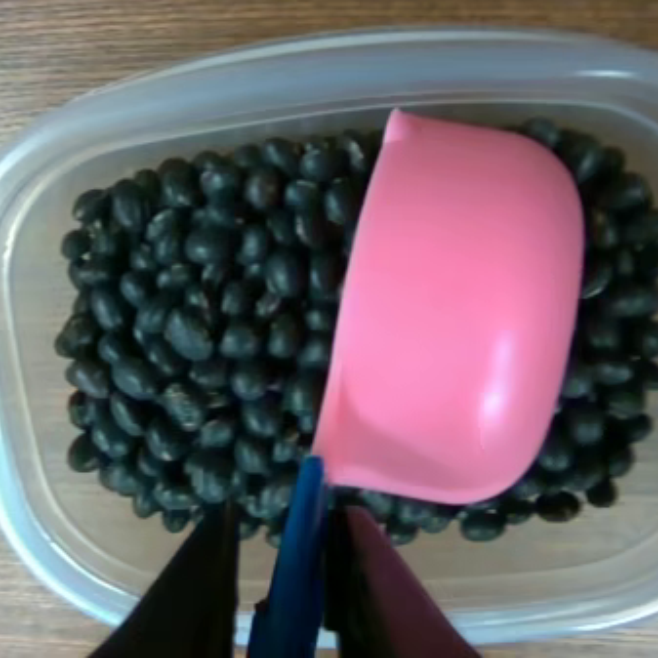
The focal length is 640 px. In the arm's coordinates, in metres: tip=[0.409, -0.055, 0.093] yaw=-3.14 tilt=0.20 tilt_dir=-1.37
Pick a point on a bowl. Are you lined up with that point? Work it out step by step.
Bowl: pixel (282, 102)
Going straight down, the gripper lands at: (299, 418)
Gap right in the picture ≈ -0.004 m
Gap up in the picture ≈ 0.065 m
Picture right, in the arm's axes = (cos(yaw), sin(yaw)) = (cos(-3.14), sin(-3.14)) = (-1.000, -0.002)
Picture up, in the arm's axes = (-sin(yaw), cos(yaw)) = (0.002, -1.000)
Move = gap right · picture right + gap up · picture up = -0.004 · (-1.000, -0.002) + 0.065 · (0.002, -1.000) = (0.004, -0.065) m
Target = tip + move = (0.409, -0.055) + (0.004, -0.065) = (0.413, -0.120) m
Length of the move = √(0.004² + (-0.065)²) = 0.065 m
Lined up (within 0.02 m)? 0.065 ≥ 0.02, so no
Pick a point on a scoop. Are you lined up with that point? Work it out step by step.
Scoop: pixel (459, 303)
Going straight down, the gripper lands at: (299, 418)
Gap right in the picture ≈ 0.025 m
Gap up in the picture ≈ 0.034 m
Picture right, in the arm's axes = (cos(yaw), sin(yaw)) = (cos(-3.14), sin(-3.14)) = (-1.000, -0.002)
Picture up, in the arm's axes = (-sin(yaw), cos(yaw)) = (0.002, -1.000)
Move = gap right · picture right + gap up · picture up = 0.025 · (-1.000, -0.002) + 0.034 · (0.002, -1.000) = (-0.025, -0.034) m
Target = tip + move = (0.409, -0.055) + (-0.025, -0.034) = (0.384, -0.089) m
Length of the move = √((-0.025)² + (-0.034)²) = 0.042 m
Lined up (within 0.02 m)? 0.042 ≥ 0.02, so no
